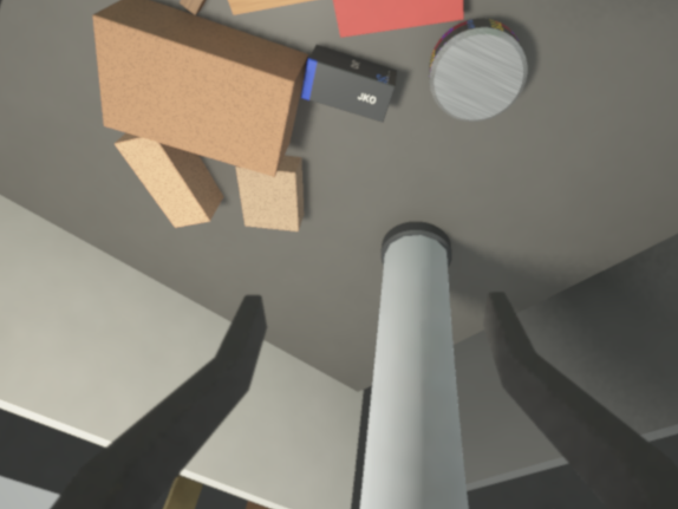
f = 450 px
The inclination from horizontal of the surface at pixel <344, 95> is 0 degrees.
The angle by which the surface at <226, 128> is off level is 0 degrees.
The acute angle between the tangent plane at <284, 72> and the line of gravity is 1 degree.
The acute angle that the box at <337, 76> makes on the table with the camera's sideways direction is 13 degrees.
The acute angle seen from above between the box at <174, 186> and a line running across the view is 71 degrees.
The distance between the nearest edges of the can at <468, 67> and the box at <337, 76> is 3.0 cm.
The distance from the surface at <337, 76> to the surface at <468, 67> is 11.5 cm.
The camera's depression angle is 45 degrees.
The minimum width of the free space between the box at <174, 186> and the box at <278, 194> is 3.4 cm.
